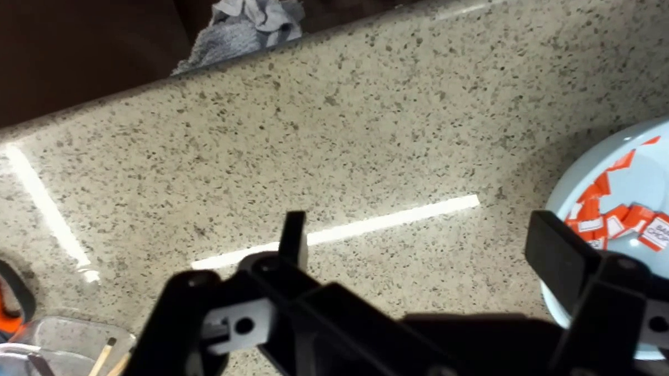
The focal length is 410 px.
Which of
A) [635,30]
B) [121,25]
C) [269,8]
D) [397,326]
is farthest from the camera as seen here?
[121,25]

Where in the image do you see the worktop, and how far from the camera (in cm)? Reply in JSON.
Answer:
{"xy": [318, 153], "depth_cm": 32.1}

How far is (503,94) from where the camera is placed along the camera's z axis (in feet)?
0.978

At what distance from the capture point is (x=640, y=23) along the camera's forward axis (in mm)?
276

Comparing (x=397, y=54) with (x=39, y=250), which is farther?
(x=39, y=250)

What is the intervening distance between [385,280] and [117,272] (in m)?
0.240

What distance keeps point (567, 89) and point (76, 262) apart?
0.428 meters

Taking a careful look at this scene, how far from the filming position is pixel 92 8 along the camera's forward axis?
70.1 cm

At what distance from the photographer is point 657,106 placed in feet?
0.976

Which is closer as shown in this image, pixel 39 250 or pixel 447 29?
pixel 447 29

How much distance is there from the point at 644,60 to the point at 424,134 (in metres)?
0.162

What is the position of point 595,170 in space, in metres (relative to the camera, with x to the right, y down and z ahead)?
(0.151, -0.010, 0.233)

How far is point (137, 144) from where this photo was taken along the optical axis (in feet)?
1.059

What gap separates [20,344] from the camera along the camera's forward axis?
39.4cm

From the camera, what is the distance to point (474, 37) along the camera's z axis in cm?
28.4

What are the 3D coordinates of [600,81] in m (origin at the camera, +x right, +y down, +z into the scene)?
(0.194, -0.078, 0.292)

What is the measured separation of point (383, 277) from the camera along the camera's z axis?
366 mm

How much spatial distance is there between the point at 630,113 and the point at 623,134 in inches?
2.97
